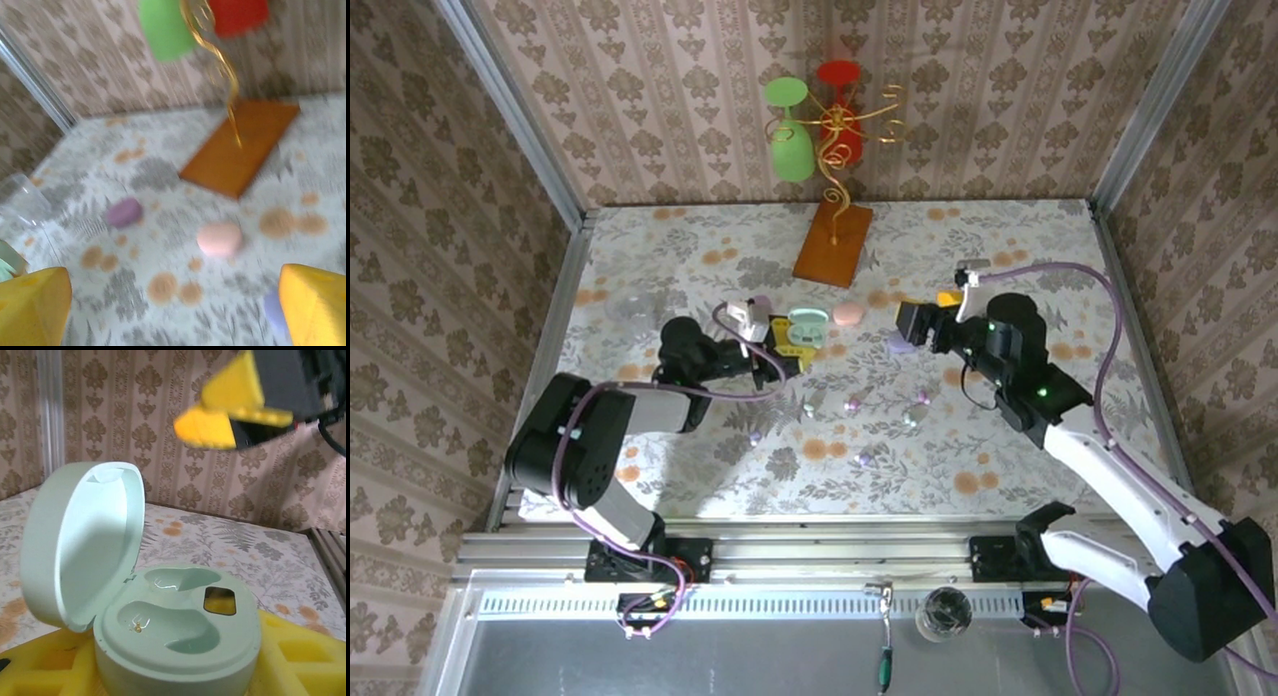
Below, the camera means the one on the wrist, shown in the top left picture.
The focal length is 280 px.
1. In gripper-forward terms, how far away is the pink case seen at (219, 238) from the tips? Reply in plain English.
Looking down the gripper's axis, the fingertips are behind the pink case seen at (219, 238) by 8.6 in.
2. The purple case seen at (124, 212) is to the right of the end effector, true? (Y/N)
N
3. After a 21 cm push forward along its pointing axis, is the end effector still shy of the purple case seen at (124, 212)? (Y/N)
Y
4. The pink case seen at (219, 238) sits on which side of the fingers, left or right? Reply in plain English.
The pink case seen at (219, 238) lies to the gripper's right.
